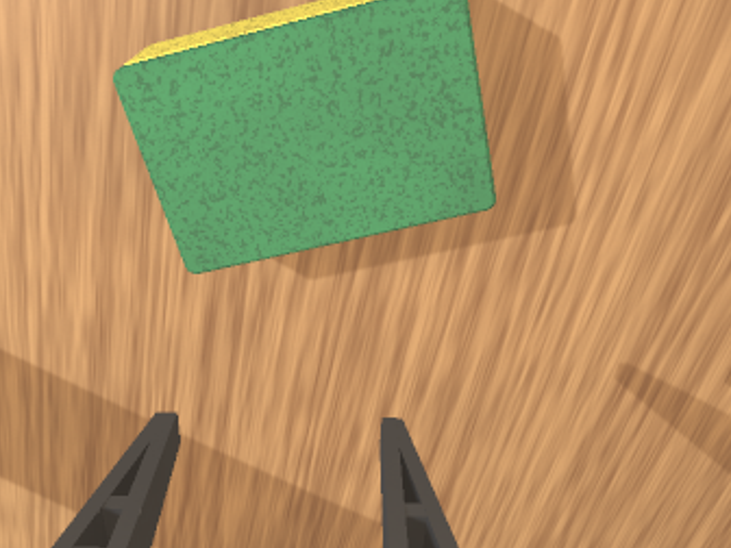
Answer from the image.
Q1. Which is at less depth: the sponge at (314, 122) or the surface at (577, 327)? Format: JSON
A1. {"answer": "sponge at (314, 122)"}

Q2. What's the camera depth reading for the surface at (81, 362), in centimeters? A rough figure will do. Format: JSON
A2. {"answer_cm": 27}

Q3. Compute the depth of the surface at (246, 305) in camera coordinates. Report lengths in centimeters. A rough figure will do. Format: JSON
A3. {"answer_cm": 26}

Q4. Is the gap between the camera and the surface at (196, 442) smaller than 21 cm? Format: JSON
A4. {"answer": false}

